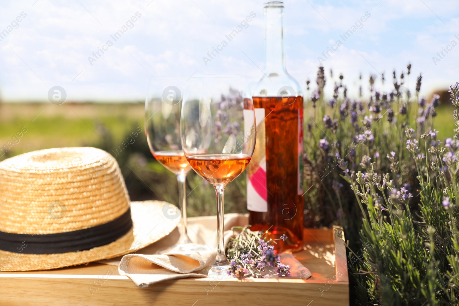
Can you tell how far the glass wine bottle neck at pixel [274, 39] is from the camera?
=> The depth is 66.2 centimeters.
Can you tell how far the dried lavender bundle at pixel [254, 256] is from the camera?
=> The depth is 60.7 centimeters.
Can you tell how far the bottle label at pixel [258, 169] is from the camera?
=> The depth is 66.3 centimeters.
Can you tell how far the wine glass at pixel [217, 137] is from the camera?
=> The depth is 59.7 centimeters.
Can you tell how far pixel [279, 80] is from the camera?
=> The depth is 65.3 centimeters.
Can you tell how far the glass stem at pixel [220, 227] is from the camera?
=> The depth is 59.5 centimeters.
